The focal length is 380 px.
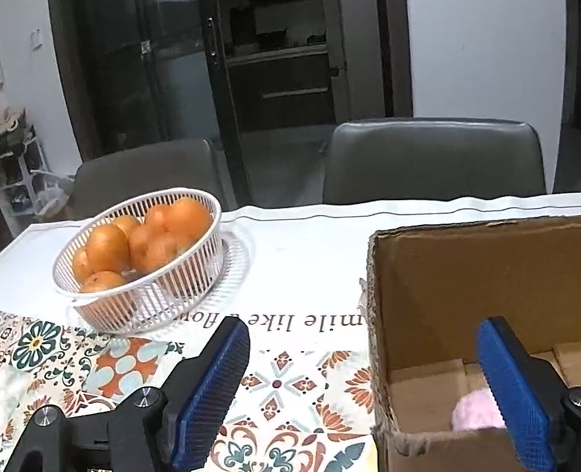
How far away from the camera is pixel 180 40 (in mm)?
1388

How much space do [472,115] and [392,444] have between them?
4.341 ft

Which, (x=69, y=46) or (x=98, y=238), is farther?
(x=69, y=46)

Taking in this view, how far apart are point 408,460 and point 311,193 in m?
2.066

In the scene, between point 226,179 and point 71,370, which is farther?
point 226,179

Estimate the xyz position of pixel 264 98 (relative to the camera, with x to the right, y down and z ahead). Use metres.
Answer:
(-0.263, -1.209, 3.212)

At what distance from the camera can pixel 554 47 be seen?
3.157ft

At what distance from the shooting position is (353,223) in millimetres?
537

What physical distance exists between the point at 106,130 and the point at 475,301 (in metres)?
1.895

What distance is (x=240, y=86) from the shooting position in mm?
3213

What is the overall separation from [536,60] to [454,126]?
857 mm

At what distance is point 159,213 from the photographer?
53.0 cm

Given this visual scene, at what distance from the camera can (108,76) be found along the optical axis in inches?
60.68

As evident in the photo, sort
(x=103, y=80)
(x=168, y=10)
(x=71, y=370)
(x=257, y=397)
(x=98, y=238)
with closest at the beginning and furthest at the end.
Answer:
1. (x=257, y=397)
2. (x=71, y=370)
3. (x=98, y=238)
4. (x=168, y=10)
5. (x=103, y=80)

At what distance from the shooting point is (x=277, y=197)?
2.215 metres

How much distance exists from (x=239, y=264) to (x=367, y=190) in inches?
9.57

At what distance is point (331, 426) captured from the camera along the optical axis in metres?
0.280

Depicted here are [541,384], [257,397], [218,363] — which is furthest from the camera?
[257,397]

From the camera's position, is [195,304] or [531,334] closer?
[531,334]

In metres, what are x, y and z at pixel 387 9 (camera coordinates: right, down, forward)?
(0.293, -0.755, 1.069)

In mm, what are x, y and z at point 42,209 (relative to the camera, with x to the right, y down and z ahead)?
(-1258, -114, 1601)

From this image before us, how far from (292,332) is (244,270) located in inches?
5.32

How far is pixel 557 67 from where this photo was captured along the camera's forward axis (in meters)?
0.995
